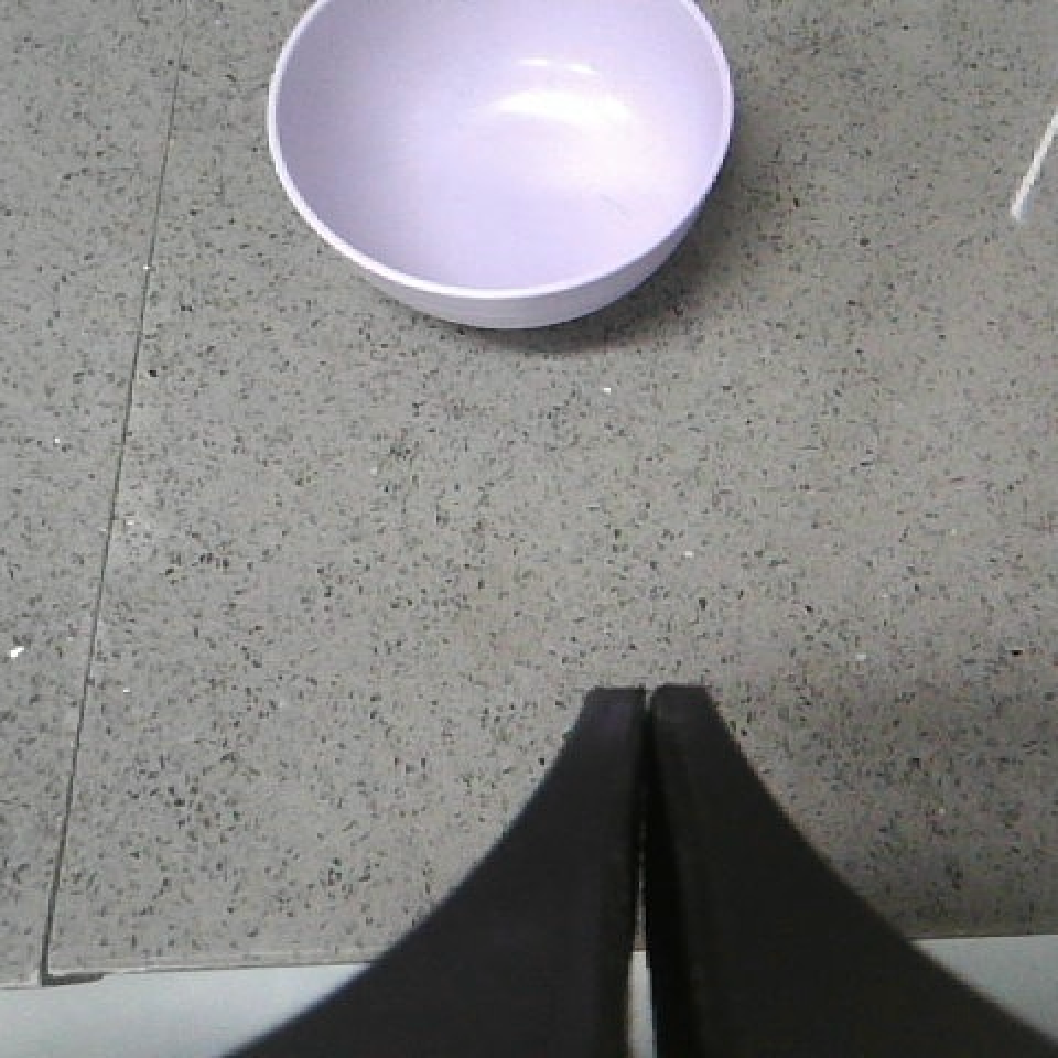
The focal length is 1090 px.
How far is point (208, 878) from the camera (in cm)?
28.9
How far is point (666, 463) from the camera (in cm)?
33.5
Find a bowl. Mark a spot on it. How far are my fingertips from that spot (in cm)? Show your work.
Where the fingertips would meet: at (654, 765), depth ≈ 12.0 cm
Bowl: at (508, 159), depth ≈ 36.3 cm
Forward = object depth - fingertip depth = 36.3 - 12.0 = 24.3 cm
Right of the fingertips ≈ -4.9 cm
Down from the fingertips ≈ -14.1 cm
Straight-line distance = sqrt(forward^2 + right^2 + down^2) = sqrt(24.3^2 + (-4.9)^2 + (-14.1)^2) = 28.5 cm
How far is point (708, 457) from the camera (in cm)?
33.6
